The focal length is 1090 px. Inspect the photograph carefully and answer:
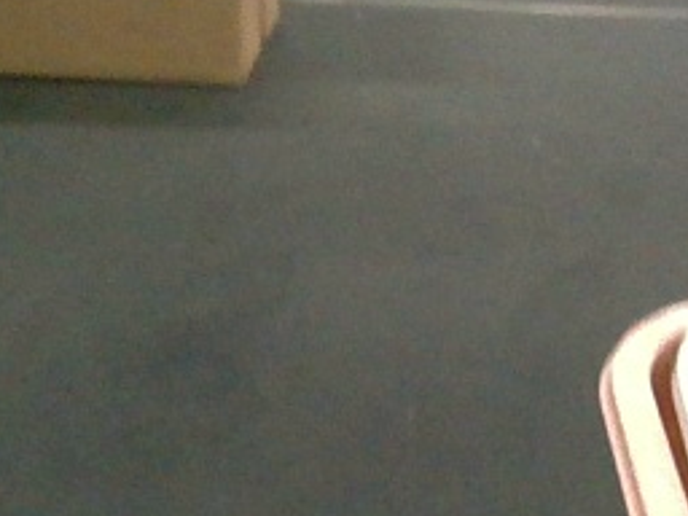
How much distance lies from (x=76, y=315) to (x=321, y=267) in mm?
167

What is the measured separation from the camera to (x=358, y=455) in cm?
53.9

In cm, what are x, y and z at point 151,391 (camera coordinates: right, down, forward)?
(-10.6, 7.3, 58.8)

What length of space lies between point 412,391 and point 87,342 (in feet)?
0.64

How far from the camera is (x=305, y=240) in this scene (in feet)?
2.52

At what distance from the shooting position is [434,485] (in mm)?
519

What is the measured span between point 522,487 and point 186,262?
0.31 meters

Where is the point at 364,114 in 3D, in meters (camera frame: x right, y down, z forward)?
(0.017, -0.129, 1.009)

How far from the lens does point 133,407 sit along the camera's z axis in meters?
0.57

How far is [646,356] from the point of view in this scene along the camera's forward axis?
33.4 cm

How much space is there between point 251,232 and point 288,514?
317mm

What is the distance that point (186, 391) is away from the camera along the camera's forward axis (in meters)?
0.59

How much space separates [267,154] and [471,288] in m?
0.27

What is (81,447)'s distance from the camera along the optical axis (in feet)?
1.78

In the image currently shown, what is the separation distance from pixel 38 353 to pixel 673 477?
42.8 cm

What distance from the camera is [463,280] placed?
28.30 inches

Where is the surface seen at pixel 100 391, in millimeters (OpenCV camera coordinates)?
(-134, 73, 587)

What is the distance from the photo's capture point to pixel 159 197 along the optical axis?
0.83 m
